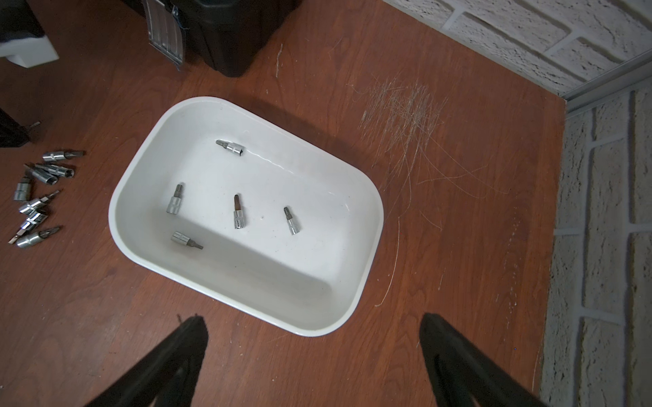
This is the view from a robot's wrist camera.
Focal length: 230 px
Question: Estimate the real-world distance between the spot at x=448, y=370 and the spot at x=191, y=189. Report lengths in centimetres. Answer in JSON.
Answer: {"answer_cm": 28.3}

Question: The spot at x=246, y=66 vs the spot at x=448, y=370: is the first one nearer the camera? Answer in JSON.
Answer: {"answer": false}

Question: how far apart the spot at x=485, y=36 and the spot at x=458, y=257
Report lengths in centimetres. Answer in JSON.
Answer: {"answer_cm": 37.1}

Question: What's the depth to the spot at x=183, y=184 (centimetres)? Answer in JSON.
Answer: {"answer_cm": 27.3}

